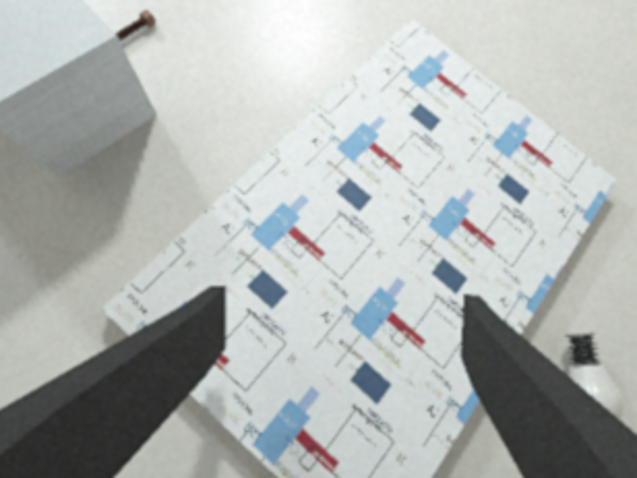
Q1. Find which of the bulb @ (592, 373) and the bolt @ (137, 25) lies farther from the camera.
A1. The bolt is the farther one.

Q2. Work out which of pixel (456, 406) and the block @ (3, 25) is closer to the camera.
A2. The block @ (3, 25), it seems.

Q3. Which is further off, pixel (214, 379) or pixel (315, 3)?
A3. Probably pixel (315, 3).

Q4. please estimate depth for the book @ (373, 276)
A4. Roughly 212 mm from the viewpoint.

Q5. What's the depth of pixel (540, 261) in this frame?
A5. I'd estimate 219 mm.

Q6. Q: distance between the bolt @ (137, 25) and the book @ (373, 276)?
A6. Estimated: 176 mm.

